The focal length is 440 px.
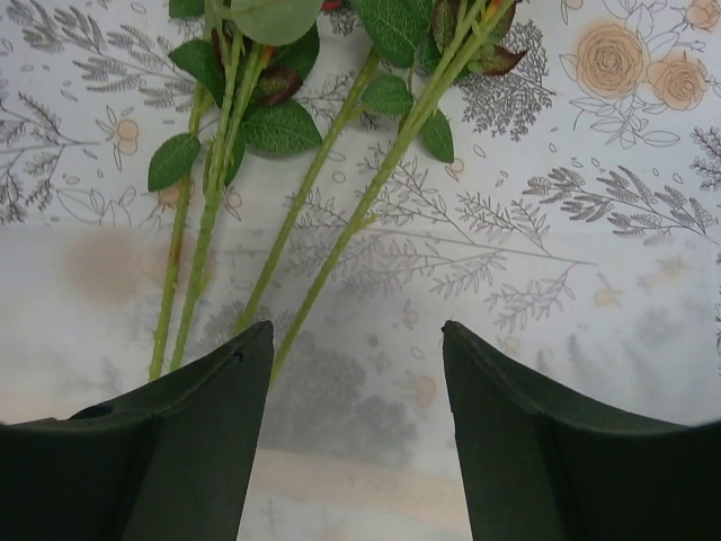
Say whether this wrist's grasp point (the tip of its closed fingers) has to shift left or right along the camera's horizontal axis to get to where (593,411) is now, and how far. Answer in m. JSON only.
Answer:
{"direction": "right", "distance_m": 0.042}

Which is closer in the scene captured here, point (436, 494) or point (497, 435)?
point (497, 435)

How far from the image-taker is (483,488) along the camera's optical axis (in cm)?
10.0

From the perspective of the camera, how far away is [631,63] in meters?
0.235

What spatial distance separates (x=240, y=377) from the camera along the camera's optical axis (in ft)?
0.359

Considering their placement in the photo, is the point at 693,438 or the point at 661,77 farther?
the point at 661,77

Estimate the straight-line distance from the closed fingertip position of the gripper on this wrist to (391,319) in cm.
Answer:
8.7

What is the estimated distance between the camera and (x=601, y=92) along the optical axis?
0.770ft

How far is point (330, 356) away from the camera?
9.18 inches

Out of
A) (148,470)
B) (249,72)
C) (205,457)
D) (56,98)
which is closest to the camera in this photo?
(148,470)

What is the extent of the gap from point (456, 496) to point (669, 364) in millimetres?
139

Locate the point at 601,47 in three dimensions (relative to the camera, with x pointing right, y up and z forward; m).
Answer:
(0.128, 0.122, 0.234)

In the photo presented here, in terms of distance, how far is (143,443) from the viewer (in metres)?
0.062

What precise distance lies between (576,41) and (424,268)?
0.146m

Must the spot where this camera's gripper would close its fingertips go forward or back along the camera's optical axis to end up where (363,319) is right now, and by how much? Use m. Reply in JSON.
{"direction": "forward", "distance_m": 0.084}

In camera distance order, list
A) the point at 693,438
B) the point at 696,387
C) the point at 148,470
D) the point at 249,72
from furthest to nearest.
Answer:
the point at 696,387 > the point at 249,72 > the point at 148,470 > the point at 693,438

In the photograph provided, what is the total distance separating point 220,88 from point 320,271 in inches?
3.83

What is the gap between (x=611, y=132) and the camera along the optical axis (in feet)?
0.774

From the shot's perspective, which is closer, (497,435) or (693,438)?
(693,438)

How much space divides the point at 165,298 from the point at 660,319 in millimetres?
266

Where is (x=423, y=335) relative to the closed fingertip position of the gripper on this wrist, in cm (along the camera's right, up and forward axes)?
(3.4, -1.3, 8.6)

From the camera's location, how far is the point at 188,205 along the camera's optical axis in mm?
226

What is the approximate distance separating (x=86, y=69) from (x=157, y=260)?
0.336ft

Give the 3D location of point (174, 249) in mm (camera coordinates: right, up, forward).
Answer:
(-94, 13, 223)

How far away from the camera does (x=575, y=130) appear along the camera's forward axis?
0.770 feet

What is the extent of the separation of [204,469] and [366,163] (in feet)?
0.578

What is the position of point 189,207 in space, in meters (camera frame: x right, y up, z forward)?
(-0.088, 0.035, 0.226)
